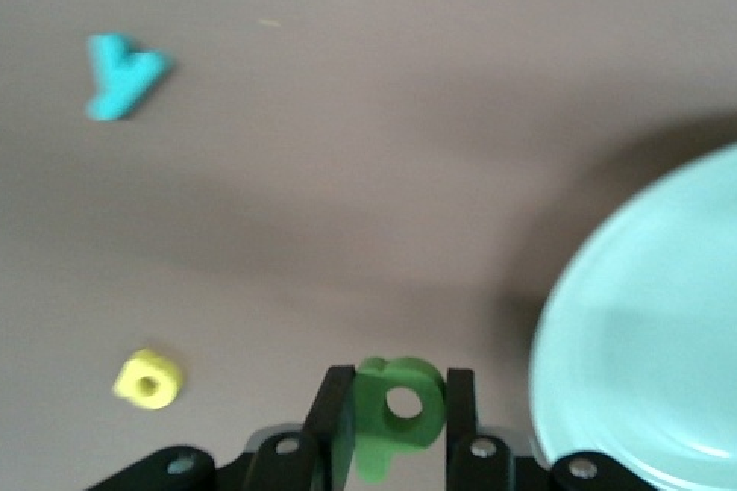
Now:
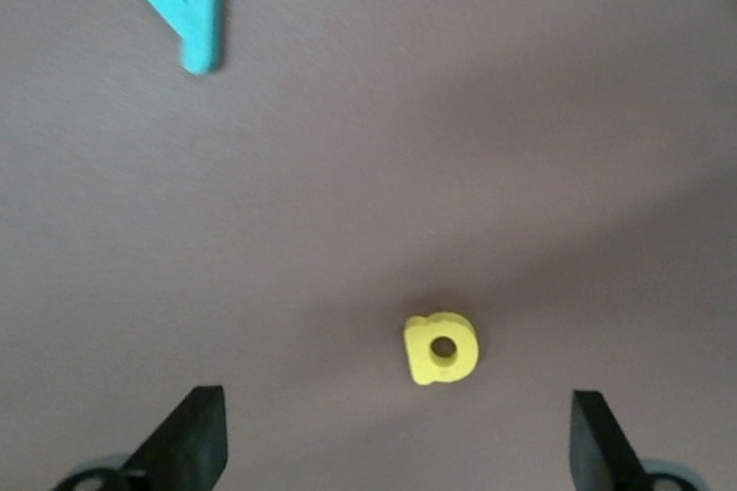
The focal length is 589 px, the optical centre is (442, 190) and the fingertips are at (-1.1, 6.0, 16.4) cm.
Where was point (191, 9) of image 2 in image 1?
[126, 77]
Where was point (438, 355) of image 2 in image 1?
[141, 385]
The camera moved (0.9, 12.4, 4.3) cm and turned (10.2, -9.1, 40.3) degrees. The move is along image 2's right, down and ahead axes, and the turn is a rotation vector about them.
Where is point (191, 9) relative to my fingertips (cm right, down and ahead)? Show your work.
In image 1: (126, 77)
Lens distortion: small
Without the rotation = (126, 77) rotated by (-10.2, 9.1, -40.3) degrees = (265, 366)
Parallax in y = 366 - 9 = 357 px
Pixels from centre = 366 - 190 = 176 px
Depth = (focal length * move down - pixels from centre * move ahead) / parallax = (589 * 12.4 - 176 * 4.3) / 357 = (7303.6 - 756.8) / 357 = 6546.8 / 357 = 18.3 cm
Right of the camera = (x - centre x) * depth / focal length = (191 - 442) * 18.3 / 589 = -7.8 cm
Down from the camera = (y - centre y) * depth / focal length = (9 - 190) * 18.3 / 589 = -5.6 cm
Offset = (right, down, depth) - fingertips = (-7.8, -5.6, 18.3) - (-1.1, 6.0, 16.4) = (-6.7, -11.6, 1.9) cm
Between the fingers? no
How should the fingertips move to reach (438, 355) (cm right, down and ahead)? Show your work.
In image 1: (141, 385)
Lens distortion: small
Without the rotation = (141, 385) rotated by (-10.2, 9.1, -40.3) degrees = (459, 621)
Parallax in y = 621 - 355 = 266 px
Pixels from centre = 621 - 190 = 431 px
Depth = (focal length * move down - pixels from centre * move ahead) / parallax = (589 * 12.4 - 431 * 4.3) / 266 = (7303.6 - 1853.3) / 266 = 5450.3 / 266 = 20.5 cm
Right of the camera = (x - centre x) * depth / focal length = (438 - 442) * 20.5 / 589 = -0.1 cm
Down from the camera = (y - centre y) * depth / focal length = (355 - 190) * 20.5 / 589 = 5.7 cm
Offset = (right, down, depth) - fingertips = (-0.1, 5.7, 20.5) - (-1.1, 6.0, 16.4) = (1.0, -0.3, 4.1) cm
Between the fingers? no
